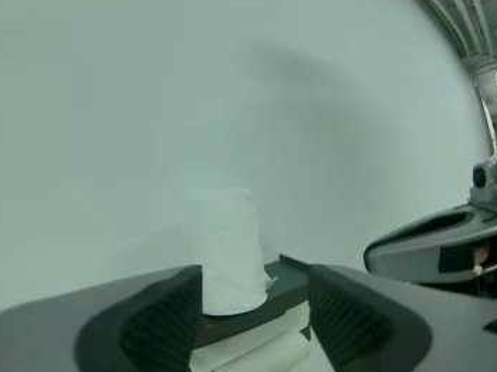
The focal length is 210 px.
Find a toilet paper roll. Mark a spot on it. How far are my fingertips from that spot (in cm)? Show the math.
Where the fingertips would meet: pixel (268, 262), depth ≈ 11.0 cm
Toilet paper roll: pixel (222, 220), depth ≈ 16.9 cm
Ahead = object depth − fingertip depth = 16.9 − 11.0 = 5.9 cm
Right of the fingertips ≈ -3.3 cm
Down from the fingertips ≈ -0.7 cm
Distance = √(ahead² + right² + down²) = √(5.9² + (-3.3)² + (-0.7)²) = 6.8 cm
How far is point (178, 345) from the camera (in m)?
0.087
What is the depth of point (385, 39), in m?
0.601
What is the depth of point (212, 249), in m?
0.161
